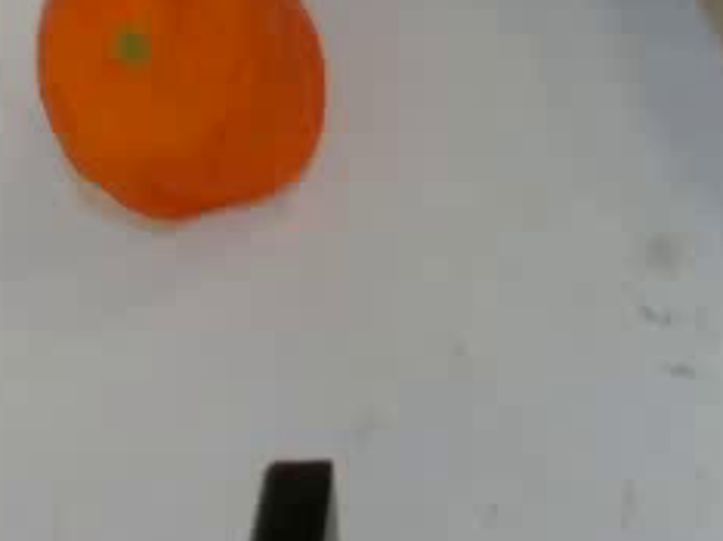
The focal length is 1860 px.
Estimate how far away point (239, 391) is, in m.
0.429
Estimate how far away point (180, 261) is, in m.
0.438
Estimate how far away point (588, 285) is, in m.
0.417
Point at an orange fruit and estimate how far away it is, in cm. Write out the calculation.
Pixel: (183, 51)
Endpoints: (43, 101), (316, 33)
Size in pixels = sqrt((316 - 43)**2 + (101 - 33)**2) = 281 px
Physical size ~ 6.4 cm
Depth = focal length * physical size / size in pixels = 1860 * 6.4 / 281 = 42.4 cm
